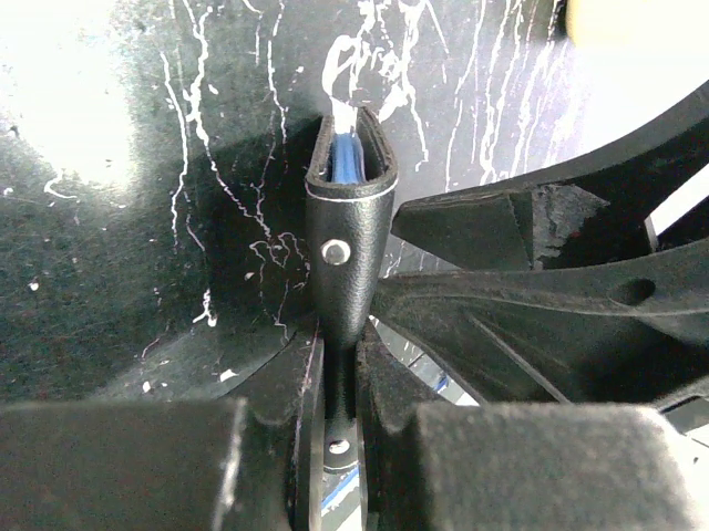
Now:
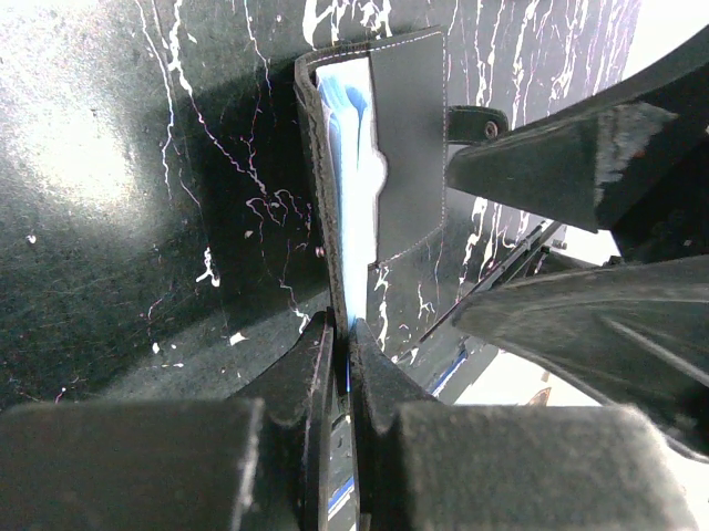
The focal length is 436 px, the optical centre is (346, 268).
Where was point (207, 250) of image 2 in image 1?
[207, 292]
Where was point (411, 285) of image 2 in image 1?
hidden
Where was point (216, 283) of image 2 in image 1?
[212, 323]
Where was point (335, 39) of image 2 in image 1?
[353, 88]
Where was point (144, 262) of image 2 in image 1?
[143, 305]
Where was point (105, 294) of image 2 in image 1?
[102, 337]
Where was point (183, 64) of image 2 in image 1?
[202, 115]
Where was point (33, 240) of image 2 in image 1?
[35, 287]
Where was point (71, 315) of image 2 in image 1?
[65, 359]
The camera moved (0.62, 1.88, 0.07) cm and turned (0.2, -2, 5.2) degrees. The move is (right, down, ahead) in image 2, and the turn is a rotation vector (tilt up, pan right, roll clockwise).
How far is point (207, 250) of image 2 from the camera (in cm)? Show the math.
Match in image 1: (207, 292)
Lens distortion: small
Corrected for the turn = (207, 292) rotated by (-0.2, 2, -5.2) degrees = (226, 305)
Parallax in y = 305 - 250 = 55 px
Pixels from centre = 305 - 268 = 37 px
Depth = (focal length · move down - pixels from centre · move ahead) / parallax = (436 · 1.88 - 37 · 0.07) / 55 = (819.68 - 2.59) / 55 = 817.09 / 55 = 14.9 cm
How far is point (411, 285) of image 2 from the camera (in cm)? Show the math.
Match in image 1: hidden, so can't triangulate
Estimated depth ≈ 27.3 cm
